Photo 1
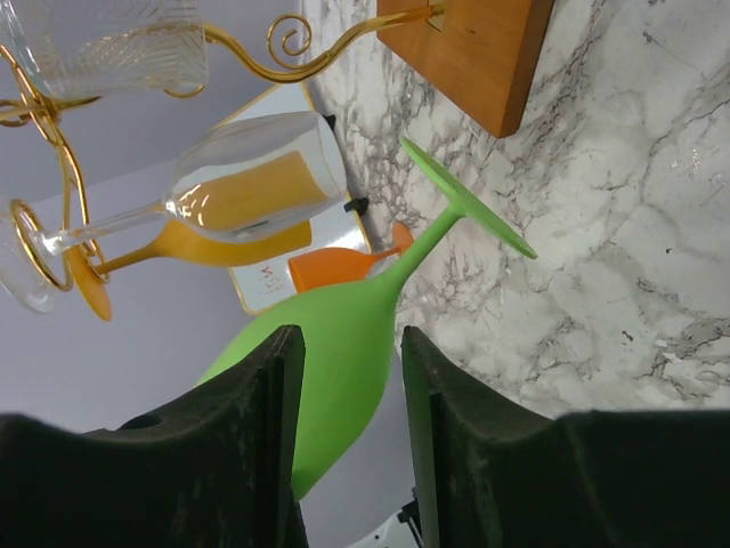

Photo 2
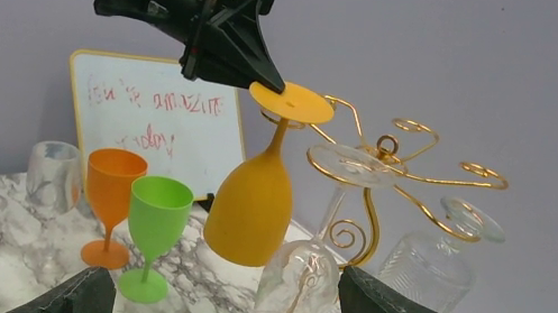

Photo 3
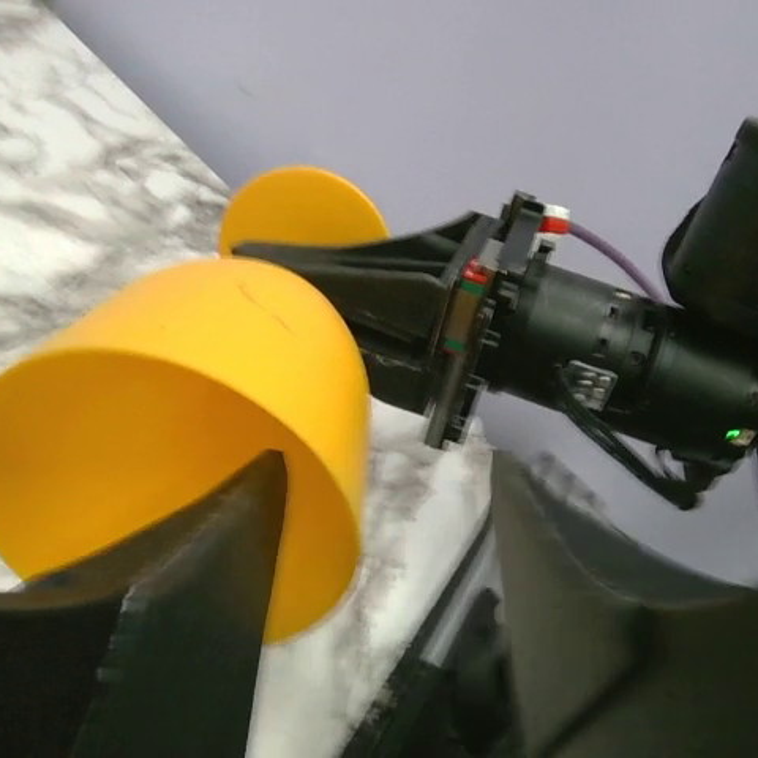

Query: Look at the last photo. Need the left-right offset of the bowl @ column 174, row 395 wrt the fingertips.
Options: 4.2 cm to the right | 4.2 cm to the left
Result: 4.2 cm to the left
